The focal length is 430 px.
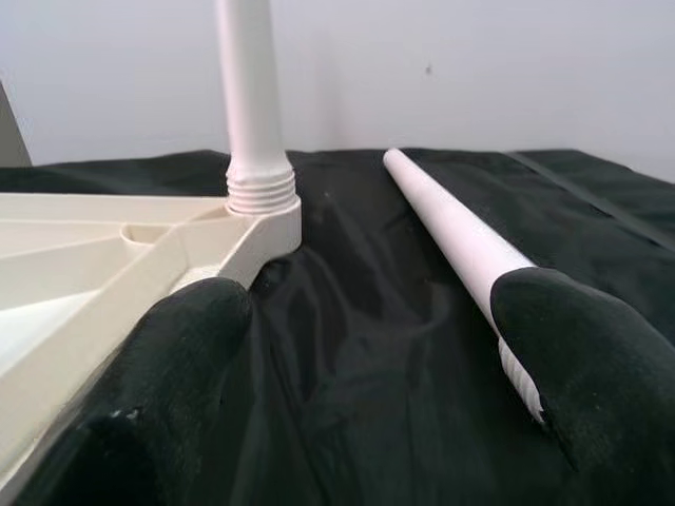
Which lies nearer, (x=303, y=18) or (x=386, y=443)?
(x=386, y=443)

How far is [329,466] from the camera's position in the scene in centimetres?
14.3

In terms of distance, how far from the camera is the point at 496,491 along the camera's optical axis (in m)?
0.131

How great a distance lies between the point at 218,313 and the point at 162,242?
0.183 m

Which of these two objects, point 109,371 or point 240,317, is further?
point 240,317

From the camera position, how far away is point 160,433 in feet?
0.196

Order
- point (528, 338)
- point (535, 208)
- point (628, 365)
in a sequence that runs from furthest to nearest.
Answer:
point (535, 208)
point (528, 338)
point (628, 365)

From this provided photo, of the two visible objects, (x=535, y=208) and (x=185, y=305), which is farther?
(x=535, y=208)

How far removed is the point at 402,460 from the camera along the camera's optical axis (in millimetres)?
144

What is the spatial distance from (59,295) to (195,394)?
9.29 inches

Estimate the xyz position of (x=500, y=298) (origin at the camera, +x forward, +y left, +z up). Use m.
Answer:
(0.096, -0.037, -0.012)

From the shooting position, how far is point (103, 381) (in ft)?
0.202

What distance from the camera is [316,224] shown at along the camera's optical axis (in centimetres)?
34.3

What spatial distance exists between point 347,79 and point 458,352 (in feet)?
1.260

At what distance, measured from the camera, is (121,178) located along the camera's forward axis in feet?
1.547

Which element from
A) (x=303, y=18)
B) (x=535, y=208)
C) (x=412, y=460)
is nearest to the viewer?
(x=412, y=460)

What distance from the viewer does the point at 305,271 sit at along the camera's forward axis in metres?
0.274

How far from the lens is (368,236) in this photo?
12.54 inches

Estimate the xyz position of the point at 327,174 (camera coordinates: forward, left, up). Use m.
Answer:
(0.465, 0.011, 0.079)

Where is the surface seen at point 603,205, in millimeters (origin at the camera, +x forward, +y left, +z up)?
(355, -223, 35)

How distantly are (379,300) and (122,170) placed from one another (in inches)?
15.36

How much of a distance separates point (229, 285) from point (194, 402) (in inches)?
1.20

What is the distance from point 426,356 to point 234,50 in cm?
20.7
